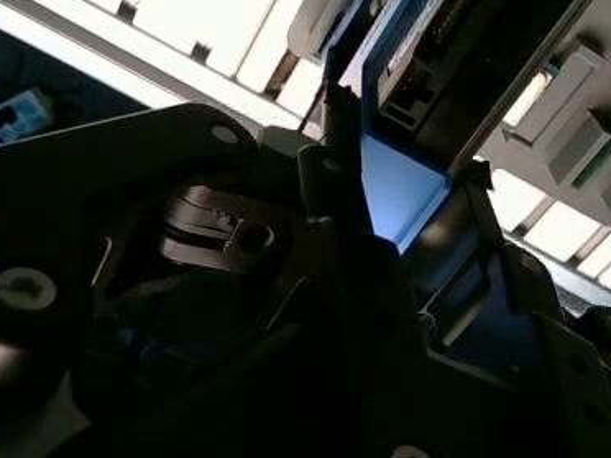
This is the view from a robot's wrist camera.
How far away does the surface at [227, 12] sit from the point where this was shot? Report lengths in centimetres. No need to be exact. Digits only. 31
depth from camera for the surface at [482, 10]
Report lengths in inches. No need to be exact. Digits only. 5
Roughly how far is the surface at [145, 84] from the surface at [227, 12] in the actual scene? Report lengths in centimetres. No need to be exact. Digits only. 6
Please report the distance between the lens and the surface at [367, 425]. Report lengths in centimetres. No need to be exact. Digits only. 7
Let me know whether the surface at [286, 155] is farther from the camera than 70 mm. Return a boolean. True
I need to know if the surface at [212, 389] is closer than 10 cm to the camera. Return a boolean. True
